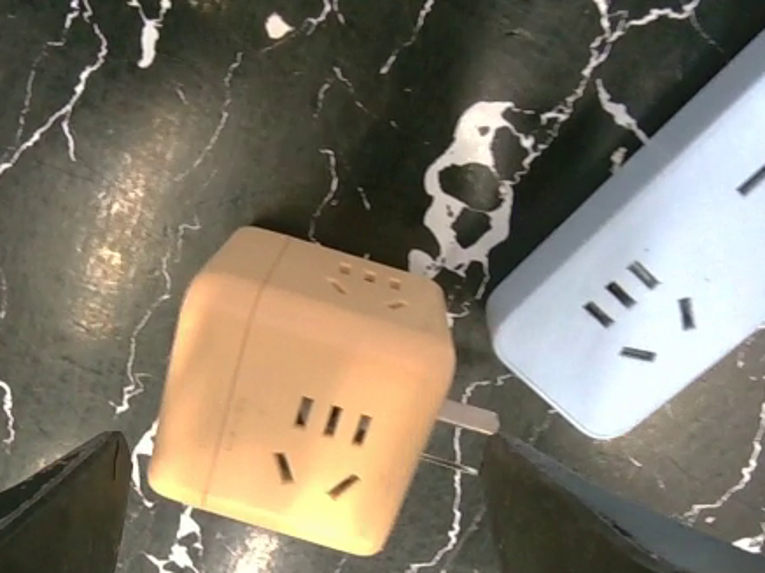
Test item: indicate whether the pale power strip at 739,204 is located left or right of the gripper.
=> right
How far the fingers are from the tan plastic socket cube in cm? Round it.
=> approx. 2 cm
How far must I push the gripper forward so the fingertips line up with the pale power strip at 739,204 in cm? Round it.
=> approx. 4 cm
